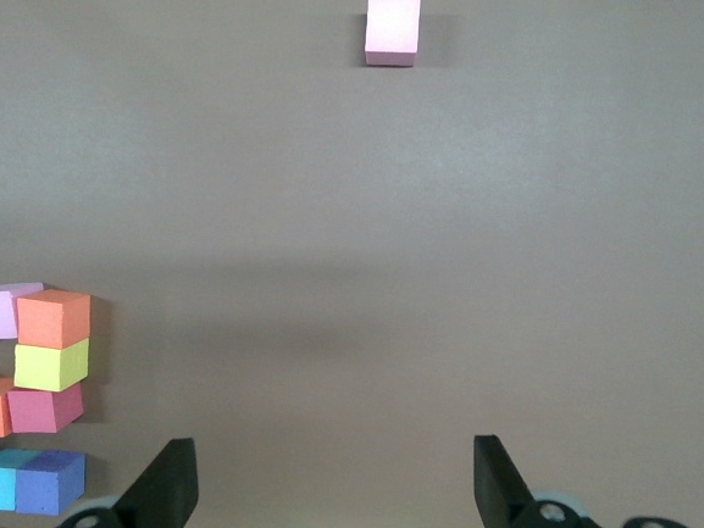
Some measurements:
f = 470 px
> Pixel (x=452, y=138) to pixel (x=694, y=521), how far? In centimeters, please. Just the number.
64.0
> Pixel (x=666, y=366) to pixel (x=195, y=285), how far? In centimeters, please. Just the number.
65.2
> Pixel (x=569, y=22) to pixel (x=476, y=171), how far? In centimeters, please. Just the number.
20.9
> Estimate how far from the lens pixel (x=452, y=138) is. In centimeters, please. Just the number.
60.1
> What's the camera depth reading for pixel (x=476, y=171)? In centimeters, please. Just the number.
60.4
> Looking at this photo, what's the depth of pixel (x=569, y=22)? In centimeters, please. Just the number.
56.9
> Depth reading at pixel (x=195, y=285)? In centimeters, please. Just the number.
65.9
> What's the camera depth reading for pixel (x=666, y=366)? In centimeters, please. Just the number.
61.8
